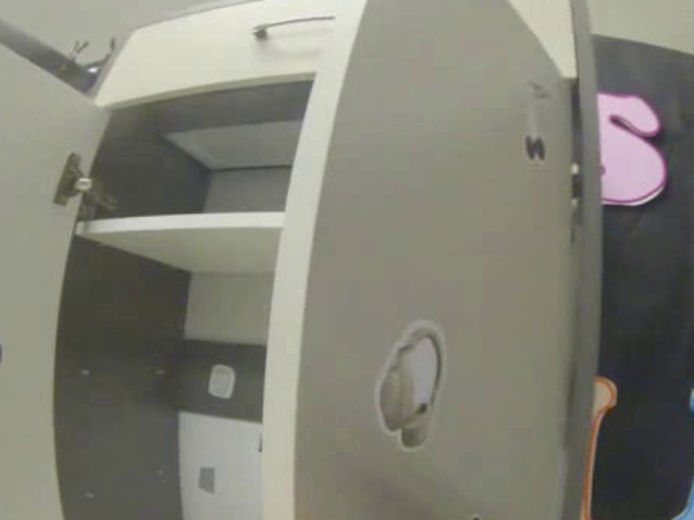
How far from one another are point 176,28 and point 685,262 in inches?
31.83

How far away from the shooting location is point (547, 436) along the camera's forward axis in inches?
11.77

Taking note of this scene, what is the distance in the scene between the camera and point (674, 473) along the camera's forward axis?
0.57 metres

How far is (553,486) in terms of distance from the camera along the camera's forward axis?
0.31 m

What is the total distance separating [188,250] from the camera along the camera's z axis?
597mm

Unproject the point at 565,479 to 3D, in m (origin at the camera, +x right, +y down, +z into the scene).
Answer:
(0.159, 0.183, 0.305)

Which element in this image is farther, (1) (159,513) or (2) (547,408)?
(1) (159,513)

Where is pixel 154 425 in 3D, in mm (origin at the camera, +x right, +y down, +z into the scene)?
(-289, 250, 643)

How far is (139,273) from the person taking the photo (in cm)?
63.4

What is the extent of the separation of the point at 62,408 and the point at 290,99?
17.65 inches

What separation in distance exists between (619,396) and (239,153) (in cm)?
68.8

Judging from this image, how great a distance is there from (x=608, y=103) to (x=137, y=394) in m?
0.88

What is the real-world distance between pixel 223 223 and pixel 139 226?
109mm

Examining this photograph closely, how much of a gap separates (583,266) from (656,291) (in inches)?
15.90

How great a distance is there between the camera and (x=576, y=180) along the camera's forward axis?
1.225ft

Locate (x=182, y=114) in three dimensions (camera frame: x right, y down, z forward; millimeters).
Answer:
(-203, -202, 556)

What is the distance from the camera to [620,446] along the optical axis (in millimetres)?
602

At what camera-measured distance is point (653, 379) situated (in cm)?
60.8

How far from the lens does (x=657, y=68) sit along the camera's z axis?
2.416 feet

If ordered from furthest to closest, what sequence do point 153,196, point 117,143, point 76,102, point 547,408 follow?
point 153,196, point 117,143, point 76,102, point 547,408

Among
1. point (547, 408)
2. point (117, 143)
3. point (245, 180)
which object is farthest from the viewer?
point (245, 180)

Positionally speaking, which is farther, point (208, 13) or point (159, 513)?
point (159, 513)
